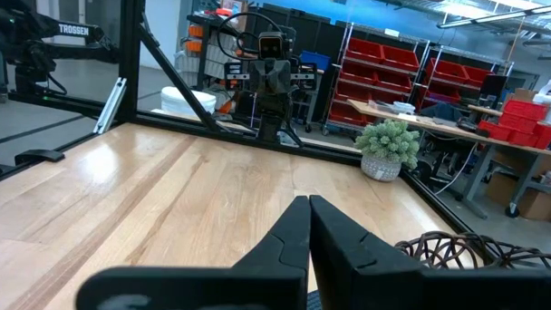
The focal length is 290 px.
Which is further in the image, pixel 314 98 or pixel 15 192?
pixel 314 98

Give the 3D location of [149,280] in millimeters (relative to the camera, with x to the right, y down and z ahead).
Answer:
(-15, 15, 35)

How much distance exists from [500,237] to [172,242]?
2.868 m

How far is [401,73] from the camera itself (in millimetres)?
3881

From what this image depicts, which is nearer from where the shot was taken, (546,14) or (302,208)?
(302,208)

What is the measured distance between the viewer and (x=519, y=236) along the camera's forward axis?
242.4cm

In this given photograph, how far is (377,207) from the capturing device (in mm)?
558

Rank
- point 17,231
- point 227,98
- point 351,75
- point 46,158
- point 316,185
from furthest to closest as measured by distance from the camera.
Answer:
point 351,75
point 227,98
point 316,185
point 46,158
point 17,231

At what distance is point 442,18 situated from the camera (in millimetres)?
4420

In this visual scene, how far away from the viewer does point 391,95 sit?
3889 mm

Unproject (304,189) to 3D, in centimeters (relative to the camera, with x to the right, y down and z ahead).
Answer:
(5.5, 6.8, 56.7)

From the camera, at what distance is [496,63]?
4020 mm

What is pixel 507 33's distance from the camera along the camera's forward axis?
4.303 meters

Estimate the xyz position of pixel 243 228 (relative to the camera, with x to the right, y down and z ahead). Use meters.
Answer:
(-0.045, 0.103, 0.407)

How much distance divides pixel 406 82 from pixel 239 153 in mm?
3842

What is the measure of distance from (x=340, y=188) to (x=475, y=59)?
14.985 feet

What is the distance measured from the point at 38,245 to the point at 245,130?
1.796 ft

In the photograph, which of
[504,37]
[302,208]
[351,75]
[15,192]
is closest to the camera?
[302,208]

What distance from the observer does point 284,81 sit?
0.555m

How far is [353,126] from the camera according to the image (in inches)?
157.70

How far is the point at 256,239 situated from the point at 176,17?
430.4 cm

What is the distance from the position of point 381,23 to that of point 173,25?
121.32 inches

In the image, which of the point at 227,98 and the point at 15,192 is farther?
the point at 227,98
